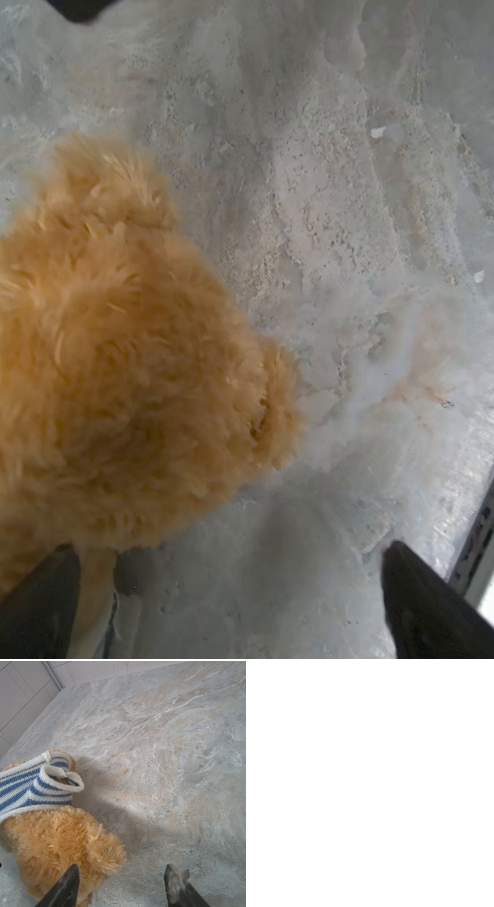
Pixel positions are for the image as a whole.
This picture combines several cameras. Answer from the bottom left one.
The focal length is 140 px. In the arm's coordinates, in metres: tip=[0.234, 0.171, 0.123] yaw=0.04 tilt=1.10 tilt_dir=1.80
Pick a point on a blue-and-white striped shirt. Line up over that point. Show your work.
Blue-and-white striped shirt: at (25, 788)
Going straight down, the gripper lands at: (148, 882)
Offset right in the picture ≈ -0.123 m
Offset up in the picture ≈ 0.094 m
Picture right, in the arm's axes = (cos(yaw), sin(yaw)) = (cos(0.04), sin(0.04)) = (0.999, 0.040)
Picture up, in the arm's axes = (-sin(yaw), cos(yaw)) = (-0.040, 0.999)
Move = offset right × picture right + offset up × picture up = -0.123 × (0.999, 0.040) + 0.094 × (-0.040, 0.999) = (-0.127, 0.089) m
Target = tip + move = (0.234, 0.171) + (-0.127, 0.089) = (0.107, 0.260) m
Distance to move = √((-0.127)² + 0.089²) = 0.155 m
Lined up to begin with (within 0.02 m)? 0.155 ≥ 0.02, so no
